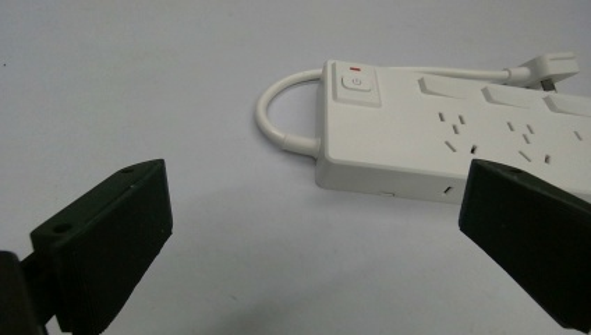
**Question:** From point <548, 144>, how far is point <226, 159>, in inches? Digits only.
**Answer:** 7.5

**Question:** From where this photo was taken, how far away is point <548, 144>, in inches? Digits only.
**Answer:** 7.0

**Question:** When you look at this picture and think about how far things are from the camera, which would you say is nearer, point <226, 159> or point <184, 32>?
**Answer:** point <226, 159>

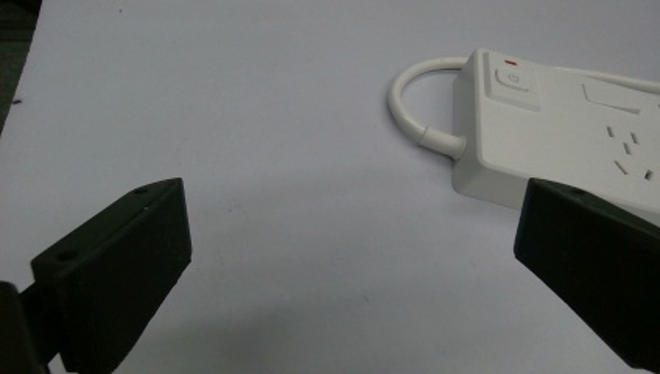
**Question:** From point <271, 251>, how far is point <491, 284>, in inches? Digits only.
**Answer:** 3.8

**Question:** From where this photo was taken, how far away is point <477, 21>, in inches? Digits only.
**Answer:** 9.9

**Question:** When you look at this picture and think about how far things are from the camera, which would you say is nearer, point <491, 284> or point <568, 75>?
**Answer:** point <491, 284>

